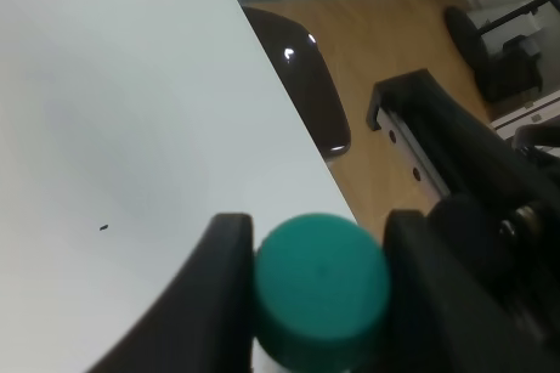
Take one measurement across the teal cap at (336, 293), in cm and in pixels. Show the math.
Physical span ≈ 1.9 cm
Edge pixels: (256, 293), (389, 293)
Span in pixels = 389 - 256 = 133 px
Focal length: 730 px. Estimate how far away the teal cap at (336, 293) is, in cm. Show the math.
Depth = focal length * physical span / span in pixels = 730 * 1.9 / 133 = 10.4 cm
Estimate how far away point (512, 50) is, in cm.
406.0
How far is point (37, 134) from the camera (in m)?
0.45
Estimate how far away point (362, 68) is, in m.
2.75
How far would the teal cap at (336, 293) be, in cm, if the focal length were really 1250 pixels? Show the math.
Depth = focal length * physical span / span in pixels = 1250 * 1.9 / 133 = 17.9 cm
